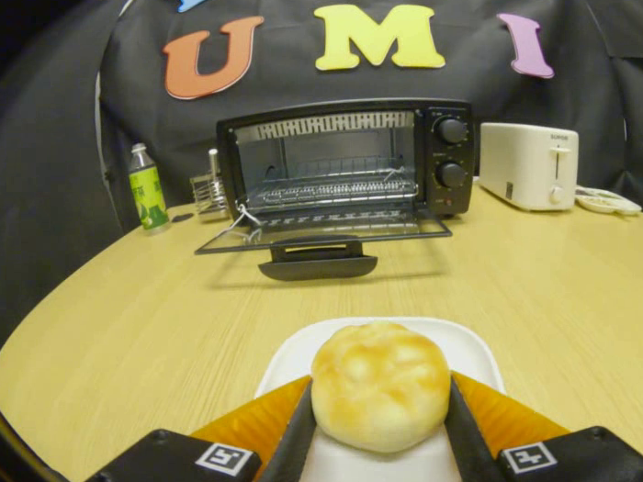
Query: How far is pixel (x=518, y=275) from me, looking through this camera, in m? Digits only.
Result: 0.240
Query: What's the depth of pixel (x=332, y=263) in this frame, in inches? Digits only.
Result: 10.6
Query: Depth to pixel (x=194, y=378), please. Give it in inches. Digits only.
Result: 7.0
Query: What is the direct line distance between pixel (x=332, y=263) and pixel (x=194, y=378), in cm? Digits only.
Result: 16.2
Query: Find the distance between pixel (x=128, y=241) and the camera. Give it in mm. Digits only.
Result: 550
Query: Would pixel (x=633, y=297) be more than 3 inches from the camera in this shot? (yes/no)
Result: yes
